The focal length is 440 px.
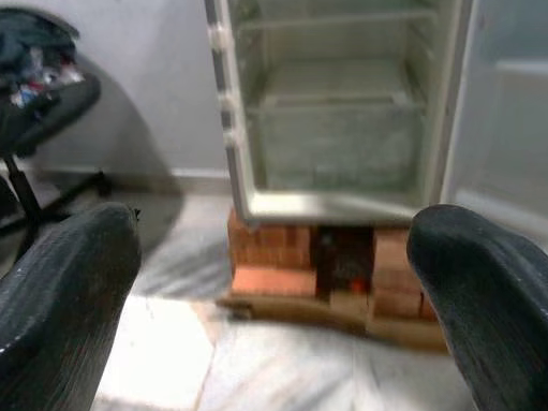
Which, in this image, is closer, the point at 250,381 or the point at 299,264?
the point at 250,381

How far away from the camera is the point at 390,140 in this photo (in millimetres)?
953

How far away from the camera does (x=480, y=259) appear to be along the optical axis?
7.8 cm

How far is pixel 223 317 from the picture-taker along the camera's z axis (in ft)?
3.526

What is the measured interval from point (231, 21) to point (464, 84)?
0.427 m

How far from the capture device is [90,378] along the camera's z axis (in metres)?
0.077

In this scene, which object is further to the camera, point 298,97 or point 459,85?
point 298,97

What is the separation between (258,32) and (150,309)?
0.737 metres

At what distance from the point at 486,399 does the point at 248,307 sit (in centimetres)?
100.2

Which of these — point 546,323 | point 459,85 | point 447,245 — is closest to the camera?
point 546,323

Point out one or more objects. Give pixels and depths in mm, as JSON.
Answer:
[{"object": "floor", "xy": [260, 395], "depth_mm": 905}]

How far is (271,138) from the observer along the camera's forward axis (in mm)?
981

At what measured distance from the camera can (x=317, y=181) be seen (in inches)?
40.76

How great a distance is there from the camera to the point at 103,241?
79mm

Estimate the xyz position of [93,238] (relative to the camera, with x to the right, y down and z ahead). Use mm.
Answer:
(-32, 6, 76)

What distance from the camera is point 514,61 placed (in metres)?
0.623

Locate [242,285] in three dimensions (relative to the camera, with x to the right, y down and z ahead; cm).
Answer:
(-7.8, 19.8, 106.8)

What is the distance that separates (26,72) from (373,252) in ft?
3.226
